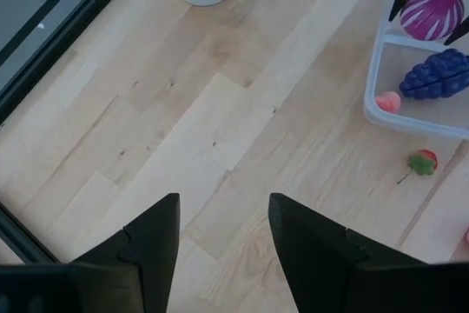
- For the fingers to point straight at the small pink toy fruit at column 388, row 101, how much horizontal and vertical travel is needed?
[A] left by 194 mm, up by 11 mm [B] right by 194 mm, up by 11 mm
- [B]
- Along the approach direction, how far must the gripper still advance to reach the strawberry at column 421, row 160?
[A] 327 mm [B] 182 mm
- [B]
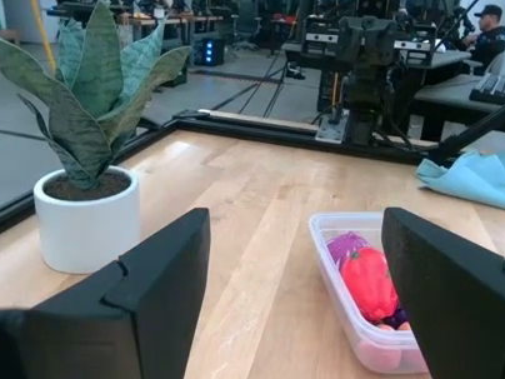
- For the fingers to point straight at the red fruit at column 364, row 269, how much horizontal and vertical travel is needed?
[A] right by 71 mm, down by 141 mm [B] left by 71 mm, down by 141 mm [C] right by 71 mm, up by 141 mm [D] left by 71 mm, up by 141 mm
- [A]
- Along the approach direction, how far must the gripper still advance to reach the red fruit at column 364, row 269?
[A] 47 mm [B] 181 mm [C] 354 mm [D] 93 mm
- [B]
